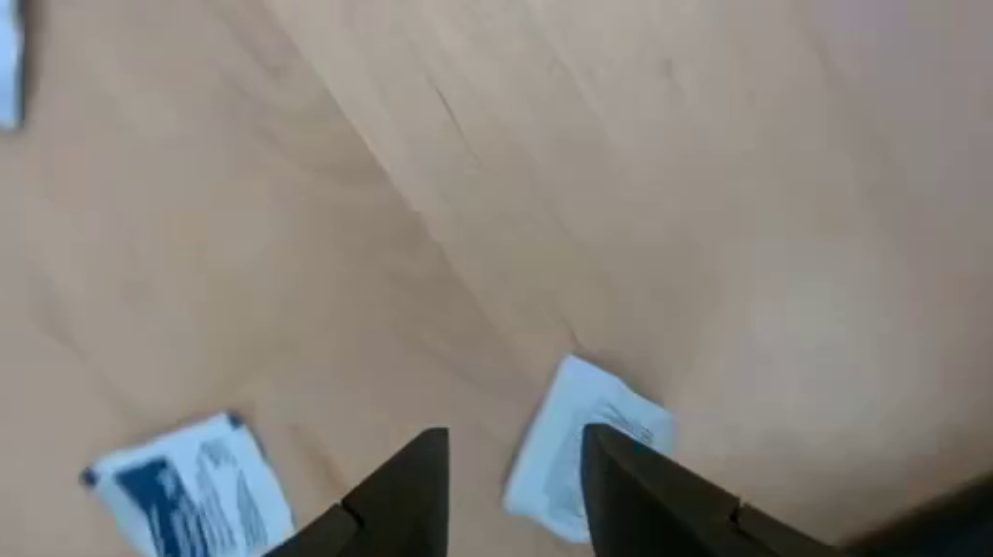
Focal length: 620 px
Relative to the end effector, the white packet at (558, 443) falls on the right.
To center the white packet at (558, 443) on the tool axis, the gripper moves 18 mm to the right and 28 mm down.
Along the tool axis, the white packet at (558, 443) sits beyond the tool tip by 51 mm.
